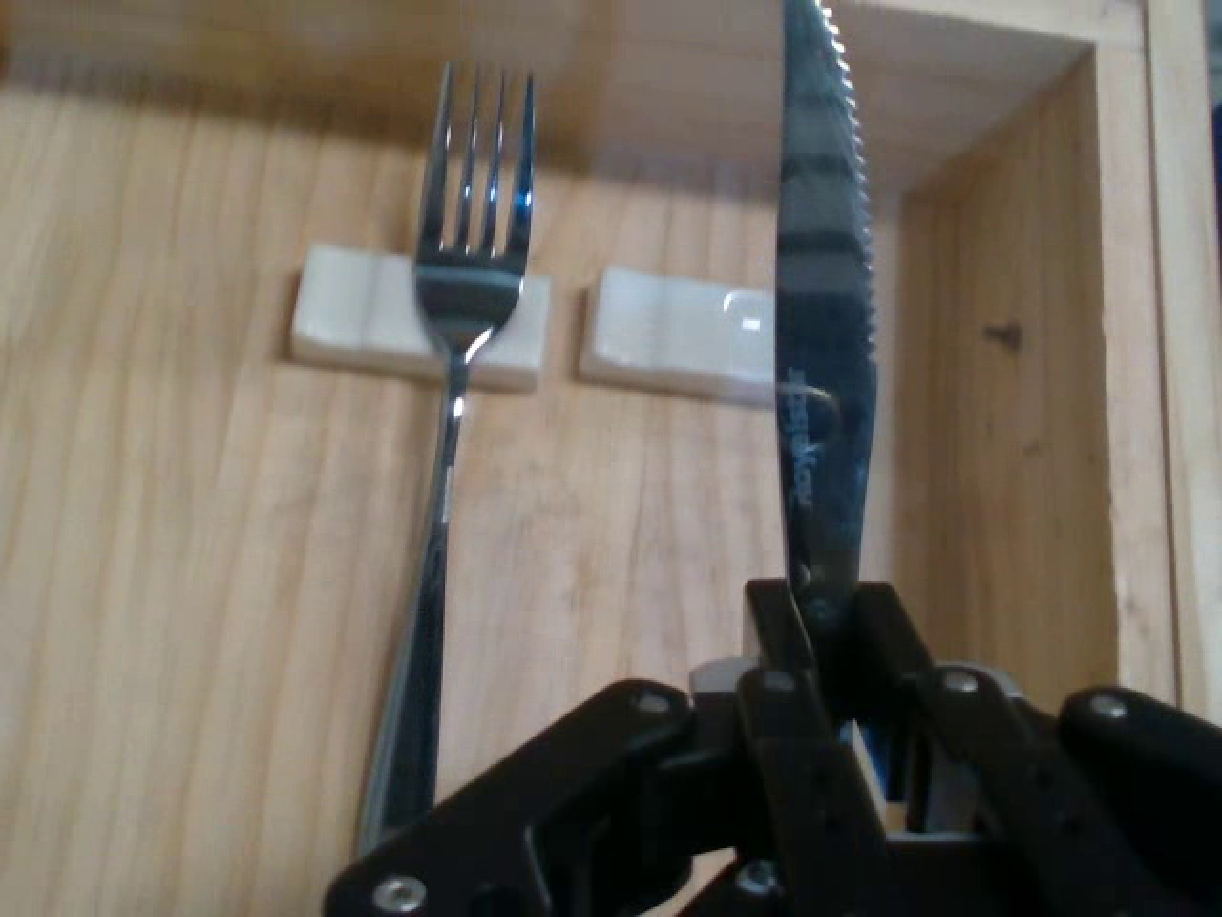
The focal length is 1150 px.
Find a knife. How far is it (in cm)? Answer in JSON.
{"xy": [825, 249], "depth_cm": 17.8}
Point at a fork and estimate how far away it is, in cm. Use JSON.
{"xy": [468, 277], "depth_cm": 33.6}
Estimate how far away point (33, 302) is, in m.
0.340
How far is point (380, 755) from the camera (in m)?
0.317
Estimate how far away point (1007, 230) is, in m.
0.351
